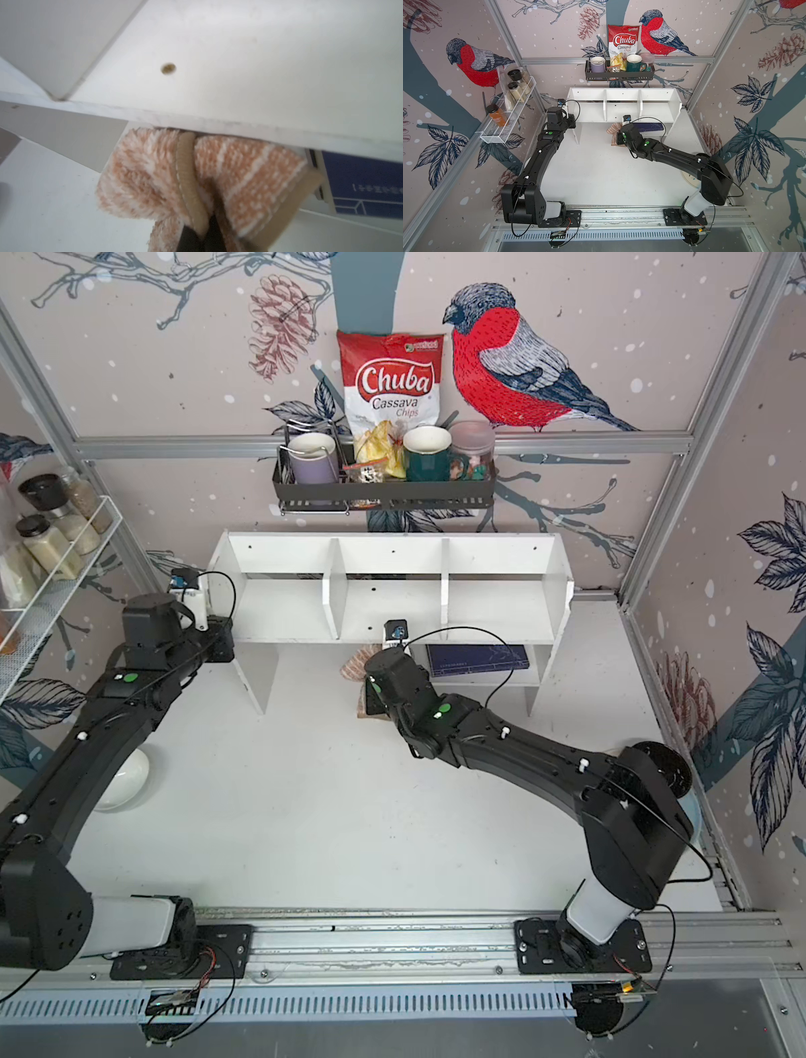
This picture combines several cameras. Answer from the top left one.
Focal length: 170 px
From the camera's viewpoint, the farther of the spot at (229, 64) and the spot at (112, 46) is the spot at (112, 46).
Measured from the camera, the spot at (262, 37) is 3 inches away.
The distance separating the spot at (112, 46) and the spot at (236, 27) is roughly 3 inches.
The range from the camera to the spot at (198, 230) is 3 inches.
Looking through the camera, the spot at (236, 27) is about 4 inches away.
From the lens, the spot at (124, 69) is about 4 inches away.
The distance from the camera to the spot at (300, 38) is 3 inches.
